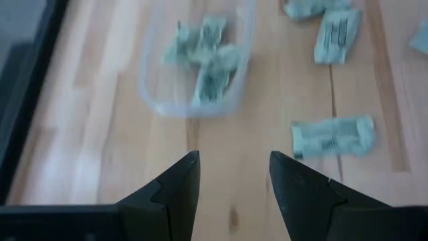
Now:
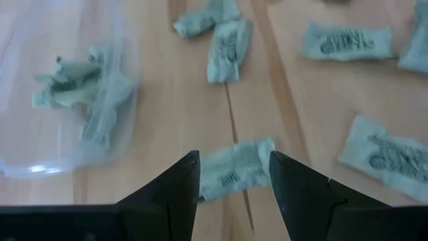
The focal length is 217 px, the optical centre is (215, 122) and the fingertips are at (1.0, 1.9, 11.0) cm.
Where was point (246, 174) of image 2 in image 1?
[344, 142]
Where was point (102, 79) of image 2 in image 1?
[216, 48]
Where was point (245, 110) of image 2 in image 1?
[346, 91]
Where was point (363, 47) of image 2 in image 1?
out of view
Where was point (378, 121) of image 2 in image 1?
out of view
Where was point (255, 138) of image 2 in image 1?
[354, 115]
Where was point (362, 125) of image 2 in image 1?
out of view
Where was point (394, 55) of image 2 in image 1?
out of view
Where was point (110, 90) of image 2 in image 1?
[223, 58]
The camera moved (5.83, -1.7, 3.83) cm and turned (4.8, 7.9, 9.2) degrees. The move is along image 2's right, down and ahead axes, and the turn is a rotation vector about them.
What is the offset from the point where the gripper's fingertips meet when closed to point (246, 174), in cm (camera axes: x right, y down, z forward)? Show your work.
Match in image 1: (344, 142)
Lens distortion: small
With the camera's turn undone = (344, 142) rotated by (-4.8, -7.9, -9.2) degrees = (310, 141)
Shift in x = 310 - 246 = 64 px
Pixels from centre = 310 - 215 = 95 px
Depth = (focal length * move right - pixels from centre * move ahead) / shift = (217 * 5.83 - 95 * 3.83) / 64 = (1265.11 - 363.85) / 64 = 901.26 / 64 = 14.1 cm
Right of the camera = (x - centre x) * depth / focal length = (246 - 215) * 14.1 / 217 = 2.0 cm
Down from the camera = (y - centre y) * depth / focal length = (174 - 122) * 14.1 / 217 = 3.4 cm
Offset = (right, down, depth) - fingertips = (2.0, 3.4, 14.1) - (1.0, 1.9, 11.0) = (1.0, 1.5, 3.1) cm
Is that point where the fingertips would close? no
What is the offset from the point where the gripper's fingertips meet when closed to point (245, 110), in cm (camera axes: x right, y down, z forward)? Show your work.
Match in image 1: (346, 91)
Lens distortion: small
With the camera's turn undone = (346, 91) rotated by (-4.8, -7.9, -9.2) degrees = (302, 94)
Shift in x = 302 - 245 = 57 px
Pixels from centre = 302 - 215 = 87 px
Depth = (focal length * move right - pixels from centre * move ahead) / shift = (217 * 5.83 - 87 * 3.83) / 57 = (1265.11 - 333.21) / 57 = 931.9 / 57 = 16.3 cm
Right of the camera = (x - centre x) * depth / focal length = (245 - 215) * 16.3 / 217 = 2.3 cm
Down from the camera = (y - centre y) * depth / focal length = (110 - 122) * 16.3 / 217 = -0.9 cm
Offset = (right, down, depth) - fingertips = (2.3, -0.9, 16.3) - (1.0, 1.9, 11.0) = (1.3, -2.8, 5.3) cm
Is that point where the fingertips would close? no
